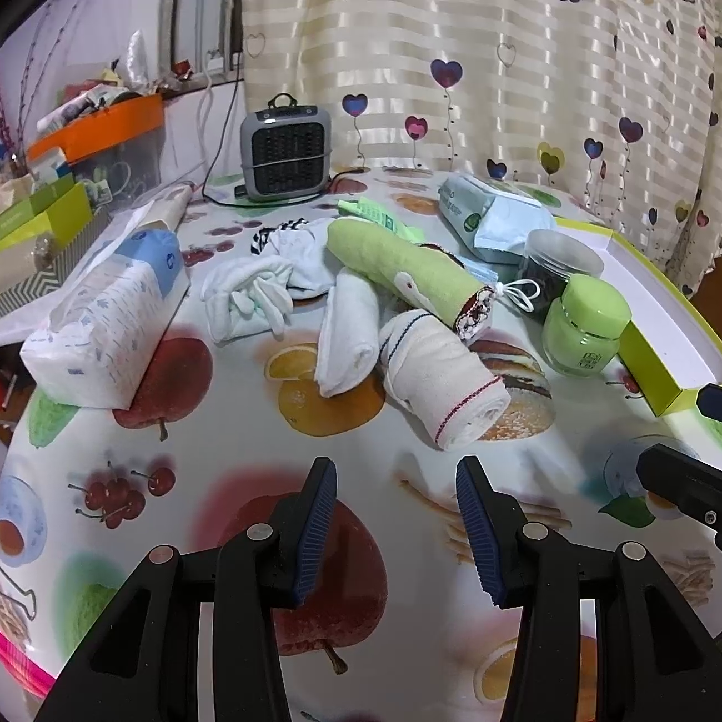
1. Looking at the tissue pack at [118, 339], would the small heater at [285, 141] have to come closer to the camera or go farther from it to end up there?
closer
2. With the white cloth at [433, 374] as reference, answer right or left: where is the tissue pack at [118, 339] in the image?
left
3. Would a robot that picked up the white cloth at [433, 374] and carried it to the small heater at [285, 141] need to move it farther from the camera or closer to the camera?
farther
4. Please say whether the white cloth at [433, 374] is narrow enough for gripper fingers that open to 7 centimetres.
Yes.
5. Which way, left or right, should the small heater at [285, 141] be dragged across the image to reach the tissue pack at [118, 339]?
left
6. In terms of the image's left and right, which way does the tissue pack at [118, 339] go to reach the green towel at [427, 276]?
right
